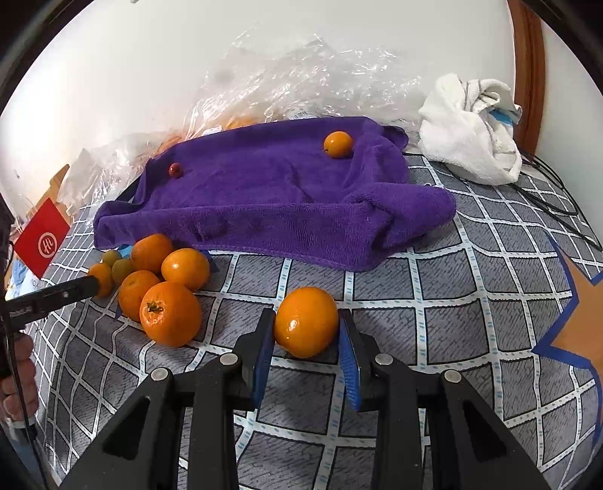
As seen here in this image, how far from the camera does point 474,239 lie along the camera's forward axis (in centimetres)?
13.9

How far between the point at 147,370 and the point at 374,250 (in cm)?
16.9

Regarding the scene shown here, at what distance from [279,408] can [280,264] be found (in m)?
0.095

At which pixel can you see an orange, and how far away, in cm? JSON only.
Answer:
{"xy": [306, 321], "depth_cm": 10.0}

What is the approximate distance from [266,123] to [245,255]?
22.5 cm

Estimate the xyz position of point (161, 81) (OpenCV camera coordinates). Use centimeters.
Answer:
(-34.5, -41.5, 34.9)

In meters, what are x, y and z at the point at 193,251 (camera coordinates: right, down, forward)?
(-0.080, -0.003, 0.152)

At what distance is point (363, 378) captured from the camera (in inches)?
2.71

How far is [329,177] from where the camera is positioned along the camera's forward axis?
0.725ft

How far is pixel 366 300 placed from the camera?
0.131 meters

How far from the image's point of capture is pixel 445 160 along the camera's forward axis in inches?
7.55

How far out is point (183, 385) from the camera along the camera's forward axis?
63mm

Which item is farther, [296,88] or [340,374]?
[296,88]

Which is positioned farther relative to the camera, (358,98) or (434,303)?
(358,98)

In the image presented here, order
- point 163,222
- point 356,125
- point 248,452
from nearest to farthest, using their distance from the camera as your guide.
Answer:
point 248,452 < point 163,222 < point 356,125

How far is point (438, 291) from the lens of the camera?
0.123 m

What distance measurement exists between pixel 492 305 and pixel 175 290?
18.9 centimetres

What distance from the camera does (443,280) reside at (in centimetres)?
12.7
